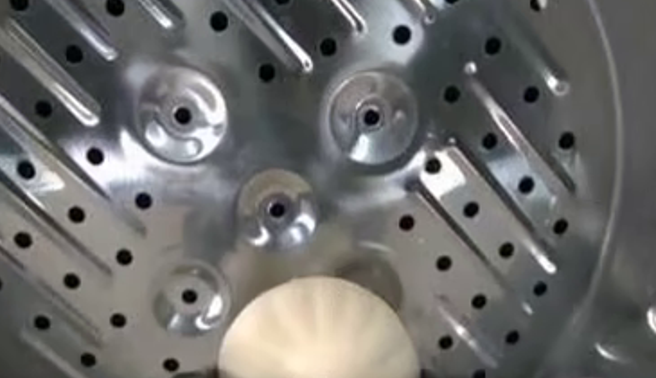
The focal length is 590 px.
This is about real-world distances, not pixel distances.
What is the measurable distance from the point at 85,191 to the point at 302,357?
0.107m

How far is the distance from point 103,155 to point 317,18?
9.6 cm

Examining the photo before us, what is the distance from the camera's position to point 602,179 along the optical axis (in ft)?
0.811

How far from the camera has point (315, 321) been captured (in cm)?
22.5

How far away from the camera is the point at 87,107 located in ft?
0.722

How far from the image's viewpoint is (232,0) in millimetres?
217

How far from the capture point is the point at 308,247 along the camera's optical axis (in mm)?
242

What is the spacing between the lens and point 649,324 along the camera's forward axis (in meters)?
0.220

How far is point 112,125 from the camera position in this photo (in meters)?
0.223

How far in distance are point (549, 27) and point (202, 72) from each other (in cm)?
13.2

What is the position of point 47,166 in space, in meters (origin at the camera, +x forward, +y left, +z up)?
(0.223, 0.109, 0.009)

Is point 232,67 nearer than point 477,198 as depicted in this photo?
Yes

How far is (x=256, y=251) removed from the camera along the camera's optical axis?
0.786 ft

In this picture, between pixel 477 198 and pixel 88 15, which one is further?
pixel 477 198

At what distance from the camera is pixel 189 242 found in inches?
9.30

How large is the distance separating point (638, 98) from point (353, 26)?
110 millimetres

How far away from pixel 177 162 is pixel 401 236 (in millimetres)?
96

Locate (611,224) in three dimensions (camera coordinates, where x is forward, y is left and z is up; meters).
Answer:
(0.249, -0.116, -0.015)

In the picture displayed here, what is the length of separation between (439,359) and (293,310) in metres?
0.075

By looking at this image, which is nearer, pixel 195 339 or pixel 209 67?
pixel 209 67

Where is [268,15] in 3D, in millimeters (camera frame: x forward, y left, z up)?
(220, 22, 63)
